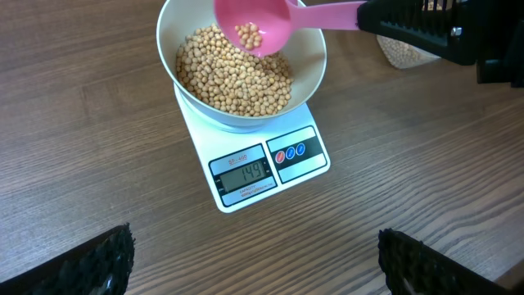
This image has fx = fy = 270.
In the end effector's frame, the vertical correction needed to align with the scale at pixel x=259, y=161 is 8.1 cm down.
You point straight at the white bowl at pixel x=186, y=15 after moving 8.1 cm left and 7.4 cm up.
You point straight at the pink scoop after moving 1.5 cm right and 7.3 cm up.
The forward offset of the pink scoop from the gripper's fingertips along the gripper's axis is 18.6 cm.
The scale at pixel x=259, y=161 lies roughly 22.1 cm from the fingertips.
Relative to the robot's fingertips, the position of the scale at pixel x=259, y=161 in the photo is higher.
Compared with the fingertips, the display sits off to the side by 1.7 cm left.
